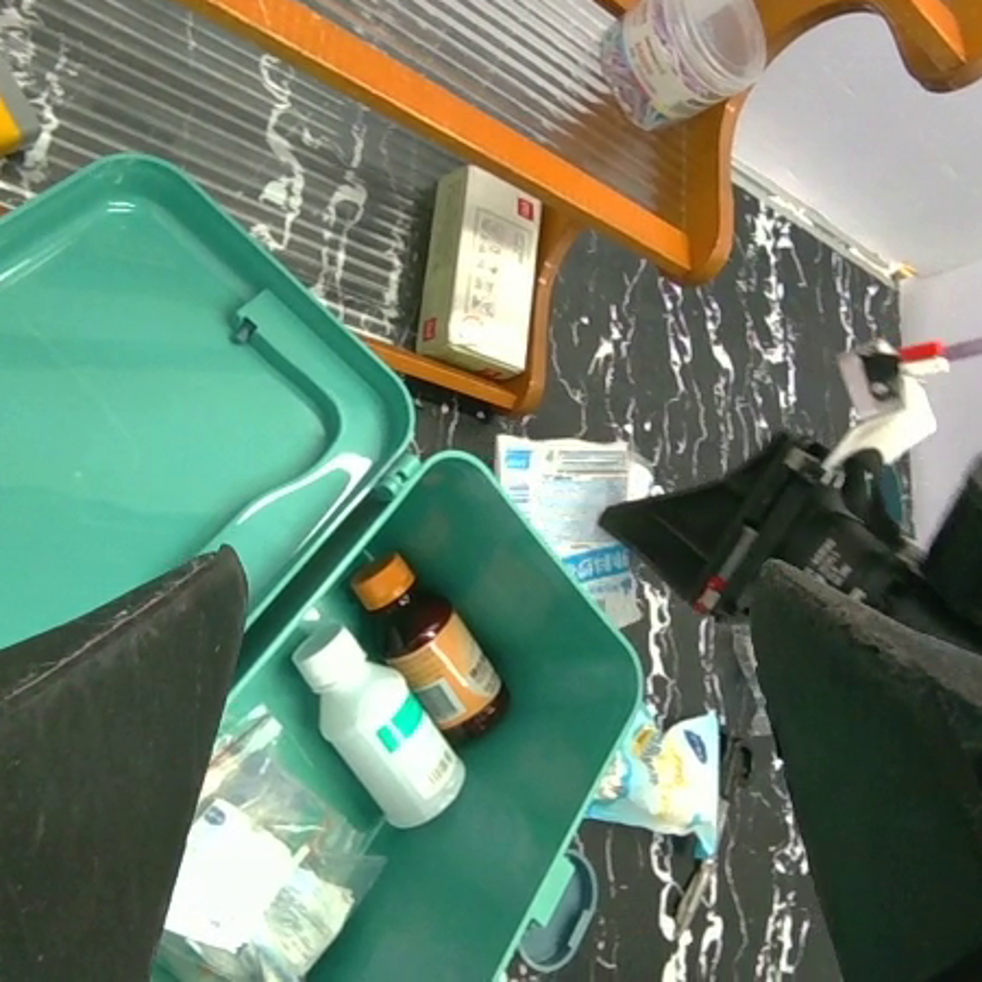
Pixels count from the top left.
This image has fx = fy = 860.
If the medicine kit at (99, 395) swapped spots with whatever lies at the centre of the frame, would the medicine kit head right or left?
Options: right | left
right
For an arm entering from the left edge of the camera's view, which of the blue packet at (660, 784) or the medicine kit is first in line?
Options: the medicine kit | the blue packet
the medicine kit
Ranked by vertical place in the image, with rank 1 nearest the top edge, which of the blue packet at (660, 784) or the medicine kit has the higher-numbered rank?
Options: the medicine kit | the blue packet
the blue packet
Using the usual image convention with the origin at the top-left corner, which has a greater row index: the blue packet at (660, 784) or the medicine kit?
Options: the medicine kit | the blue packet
the blue packet
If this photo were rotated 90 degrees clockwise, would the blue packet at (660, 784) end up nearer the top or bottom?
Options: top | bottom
bottom
